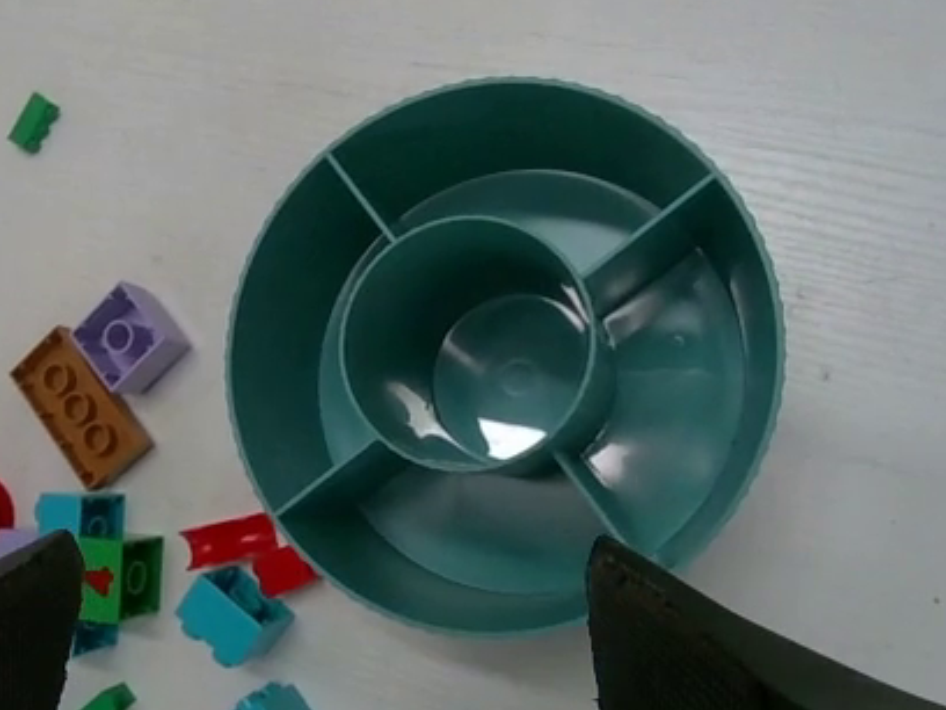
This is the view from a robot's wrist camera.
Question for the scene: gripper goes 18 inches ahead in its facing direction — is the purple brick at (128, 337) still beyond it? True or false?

False.

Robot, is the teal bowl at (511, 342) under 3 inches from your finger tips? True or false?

False.

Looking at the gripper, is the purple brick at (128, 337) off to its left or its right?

Should be left.

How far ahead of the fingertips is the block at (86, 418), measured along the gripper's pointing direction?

6.5 inches along the approach axis.

